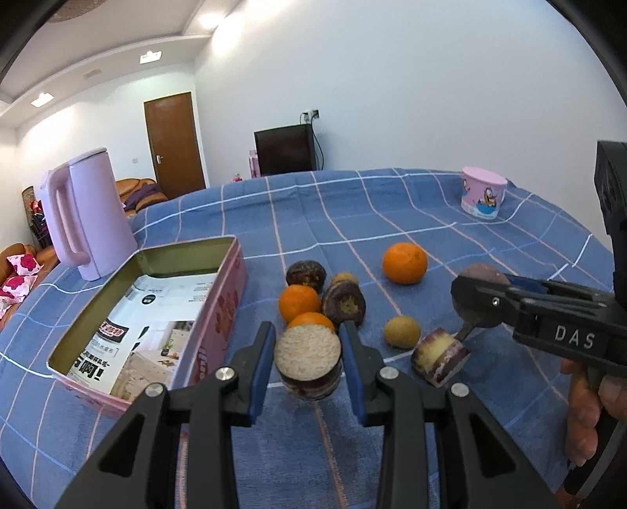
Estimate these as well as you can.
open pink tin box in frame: Yes
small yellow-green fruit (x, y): <402, 332>
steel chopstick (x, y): Not found
